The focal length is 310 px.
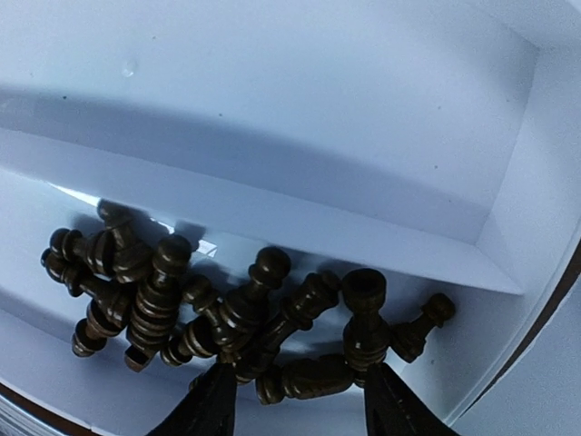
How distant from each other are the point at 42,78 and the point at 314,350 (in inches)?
5.66

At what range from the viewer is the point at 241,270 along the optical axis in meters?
0.099

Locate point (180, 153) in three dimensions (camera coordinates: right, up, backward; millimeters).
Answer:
(-34, 18, -86)

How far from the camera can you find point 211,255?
0.318 ft

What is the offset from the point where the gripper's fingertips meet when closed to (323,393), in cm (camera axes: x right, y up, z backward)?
(0.9, -1.4, -1.3)

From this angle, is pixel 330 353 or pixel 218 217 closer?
pixel 218 217

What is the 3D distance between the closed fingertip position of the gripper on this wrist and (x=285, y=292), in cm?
3.1

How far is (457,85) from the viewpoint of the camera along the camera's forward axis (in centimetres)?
8.0

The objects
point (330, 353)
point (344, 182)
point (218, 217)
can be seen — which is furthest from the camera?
point (330, 353)

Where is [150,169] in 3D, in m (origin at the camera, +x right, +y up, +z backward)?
(-0.042, 0.013, -0.081)

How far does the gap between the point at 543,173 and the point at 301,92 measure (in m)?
0.079

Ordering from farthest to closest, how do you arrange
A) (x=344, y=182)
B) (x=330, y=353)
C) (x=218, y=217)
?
(x=330, y=353) > (x=344, y=182) > (x=218, y=217)

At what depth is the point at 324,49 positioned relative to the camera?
0.076 m

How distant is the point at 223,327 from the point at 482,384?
0.294ft

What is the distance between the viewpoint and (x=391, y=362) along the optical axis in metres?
0.120

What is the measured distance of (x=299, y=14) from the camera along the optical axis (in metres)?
0.073

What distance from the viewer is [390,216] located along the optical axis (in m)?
0.095

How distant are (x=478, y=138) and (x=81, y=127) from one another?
130mm

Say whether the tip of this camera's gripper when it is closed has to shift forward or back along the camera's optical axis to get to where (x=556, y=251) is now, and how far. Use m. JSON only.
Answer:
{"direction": "back", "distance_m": 0.028}

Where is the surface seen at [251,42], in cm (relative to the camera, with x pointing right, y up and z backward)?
(-1.2, 4.8, -7.5)

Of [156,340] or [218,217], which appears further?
[156,340]

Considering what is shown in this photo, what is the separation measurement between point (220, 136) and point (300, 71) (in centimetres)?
2.9

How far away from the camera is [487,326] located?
0.084 meters

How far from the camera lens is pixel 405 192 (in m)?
0.092

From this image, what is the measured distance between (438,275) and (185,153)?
0.077 m

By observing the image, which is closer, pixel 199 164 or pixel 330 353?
pixel 199 164

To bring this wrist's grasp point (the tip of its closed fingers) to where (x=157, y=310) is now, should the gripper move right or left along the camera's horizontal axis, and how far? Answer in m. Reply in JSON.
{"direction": "left", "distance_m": 0.047}
